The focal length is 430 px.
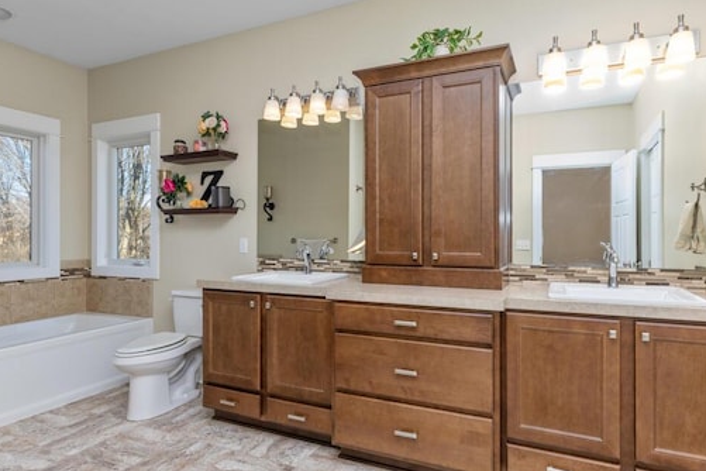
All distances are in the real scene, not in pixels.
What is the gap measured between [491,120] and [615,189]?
75 cm

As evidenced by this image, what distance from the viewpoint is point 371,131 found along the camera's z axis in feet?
7.80

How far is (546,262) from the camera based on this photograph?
89.4 inches

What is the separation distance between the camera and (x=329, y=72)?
290cm

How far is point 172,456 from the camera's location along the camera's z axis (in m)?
2.30

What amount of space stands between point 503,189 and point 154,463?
225 cm

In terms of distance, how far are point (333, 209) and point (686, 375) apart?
6.57ft

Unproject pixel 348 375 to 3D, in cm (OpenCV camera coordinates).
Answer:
(-2, 68, 211)

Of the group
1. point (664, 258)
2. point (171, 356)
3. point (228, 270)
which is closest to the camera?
point (664, 258)

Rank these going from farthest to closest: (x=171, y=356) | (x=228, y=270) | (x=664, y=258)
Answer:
1. (x=228, y=270)
2. (x=171, y=356)
3. (x=664, y=258)

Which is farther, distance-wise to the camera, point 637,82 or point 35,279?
point 35,279

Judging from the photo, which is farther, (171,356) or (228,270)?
(228,270)

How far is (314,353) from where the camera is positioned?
7.53 feet

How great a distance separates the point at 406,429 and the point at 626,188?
63.3 inches

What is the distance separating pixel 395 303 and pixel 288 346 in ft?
2.38

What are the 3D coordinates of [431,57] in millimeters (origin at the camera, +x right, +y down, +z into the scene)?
(418, -938, 2236)

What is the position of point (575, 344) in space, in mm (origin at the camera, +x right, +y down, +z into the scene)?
(904, 441, 1705)

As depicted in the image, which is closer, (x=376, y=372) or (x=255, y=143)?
(x=376, y=372)

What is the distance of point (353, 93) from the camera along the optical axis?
2.77 metres

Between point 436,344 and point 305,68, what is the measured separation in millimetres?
2093

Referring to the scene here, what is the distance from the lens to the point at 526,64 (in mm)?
2328

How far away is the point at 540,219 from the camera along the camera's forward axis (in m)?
2.28

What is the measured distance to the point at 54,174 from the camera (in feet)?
12.4
